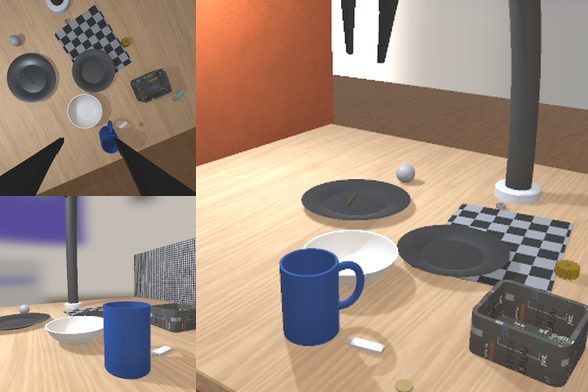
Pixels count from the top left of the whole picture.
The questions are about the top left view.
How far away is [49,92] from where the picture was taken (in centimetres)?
43.4

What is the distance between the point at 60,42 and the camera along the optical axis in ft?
1.430

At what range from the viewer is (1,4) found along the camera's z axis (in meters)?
0.411

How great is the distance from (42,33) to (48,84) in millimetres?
210

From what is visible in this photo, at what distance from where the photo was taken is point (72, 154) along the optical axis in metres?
0.472

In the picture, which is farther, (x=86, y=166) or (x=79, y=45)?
(x=86, y=166)

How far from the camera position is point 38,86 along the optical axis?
438 mm

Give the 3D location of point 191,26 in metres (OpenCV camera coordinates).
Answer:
(0.364, -0.279, 0.467)

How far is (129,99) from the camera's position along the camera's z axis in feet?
1.546

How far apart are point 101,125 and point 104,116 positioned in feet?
0.129

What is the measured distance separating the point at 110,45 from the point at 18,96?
42.9 centimetres

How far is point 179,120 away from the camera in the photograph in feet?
1.610

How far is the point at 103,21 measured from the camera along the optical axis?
0.442 metres

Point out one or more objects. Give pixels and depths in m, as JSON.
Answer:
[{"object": "bin", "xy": [151, 86], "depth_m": 0.470}, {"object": "bowl", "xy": [84, 111], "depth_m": 0.458}, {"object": "plate", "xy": [93, 70], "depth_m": 0.448}, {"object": "plug", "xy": [122, 125], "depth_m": 0.471}, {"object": "coin", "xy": [141, 124], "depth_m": 0.479}, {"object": "mug", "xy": [109, 139], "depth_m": 0.473}]

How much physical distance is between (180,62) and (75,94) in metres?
0.443

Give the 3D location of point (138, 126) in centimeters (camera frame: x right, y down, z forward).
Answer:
(16.9, 12.2, 48.2)
